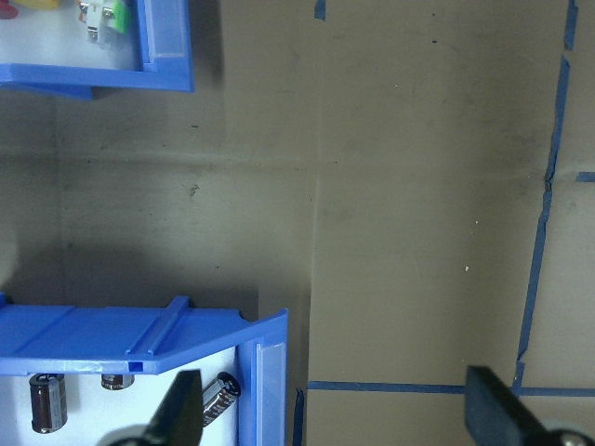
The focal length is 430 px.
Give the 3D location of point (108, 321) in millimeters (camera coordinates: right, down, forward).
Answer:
(-180, 93, 401)

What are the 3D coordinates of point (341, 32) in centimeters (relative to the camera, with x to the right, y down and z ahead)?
(3.8, -17.9, 40.3)

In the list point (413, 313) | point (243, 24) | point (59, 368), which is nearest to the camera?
point (59, 368)

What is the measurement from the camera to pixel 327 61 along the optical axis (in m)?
0.41

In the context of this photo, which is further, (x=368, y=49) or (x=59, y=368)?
(x=368, y=49)

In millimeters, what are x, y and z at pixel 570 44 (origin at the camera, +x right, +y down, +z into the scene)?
(258, -171, 409)

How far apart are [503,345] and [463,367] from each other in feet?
0.16

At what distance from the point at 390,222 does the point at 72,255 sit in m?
0.33

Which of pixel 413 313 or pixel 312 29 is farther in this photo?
pixel 413 313

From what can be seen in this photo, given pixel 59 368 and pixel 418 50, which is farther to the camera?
pixel 418 50

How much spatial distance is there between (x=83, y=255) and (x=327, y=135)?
27.7cm

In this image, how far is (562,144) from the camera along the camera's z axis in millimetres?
427

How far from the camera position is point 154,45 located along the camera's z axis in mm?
341

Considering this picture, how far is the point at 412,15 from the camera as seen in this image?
40.2 centimetres

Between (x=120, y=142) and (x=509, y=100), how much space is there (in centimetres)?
38.1

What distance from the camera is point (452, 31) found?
405 mm

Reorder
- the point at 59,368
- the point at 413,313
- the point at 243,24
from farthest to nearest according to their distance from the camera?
the point at 413,313 > the point at 243,24 > the point at 59,368

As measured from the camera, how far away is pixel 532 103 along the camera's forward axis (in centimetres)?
41.9

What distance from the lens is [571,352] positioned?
0.47m

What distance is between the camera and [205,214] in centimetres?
43.3

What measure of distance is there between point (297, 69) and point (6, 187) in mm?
310

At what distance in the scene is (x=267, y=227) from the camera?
17.22 inches

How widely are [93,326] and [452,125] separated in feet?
1.27
